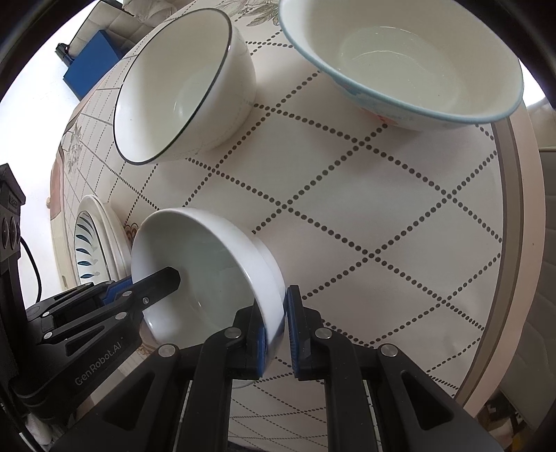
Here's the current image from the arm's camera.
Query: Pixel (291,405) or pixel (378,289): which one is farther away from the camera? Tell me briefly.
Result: Pixel (291,405), it's more distant.
